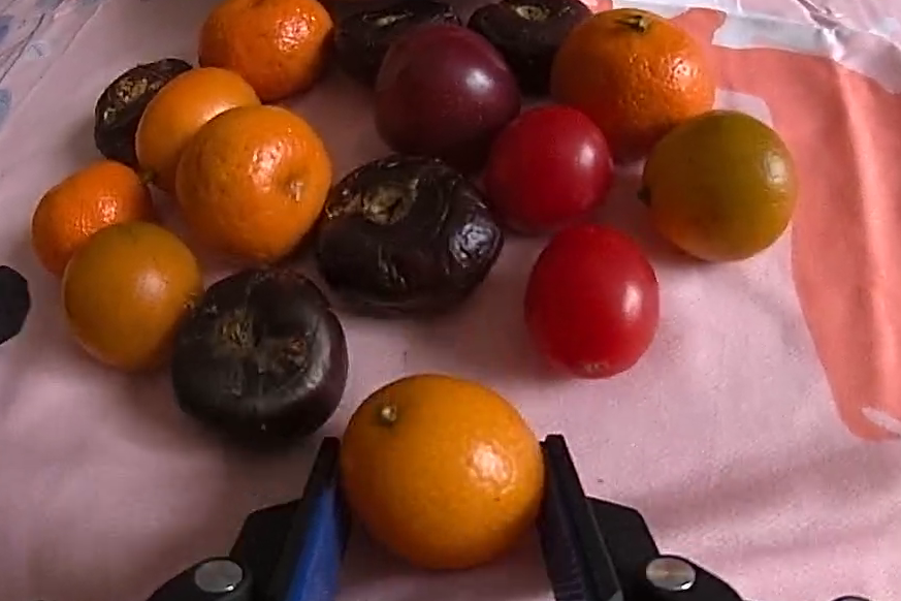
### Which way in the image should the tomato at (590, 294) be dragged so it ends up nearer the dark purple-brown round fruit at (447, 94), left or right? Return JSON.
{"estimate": "left"}

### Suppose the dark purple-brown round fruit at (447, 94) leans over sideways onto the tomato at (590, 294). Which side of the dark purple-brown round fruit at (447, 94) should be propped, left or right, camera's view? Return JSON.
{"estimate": "right"}

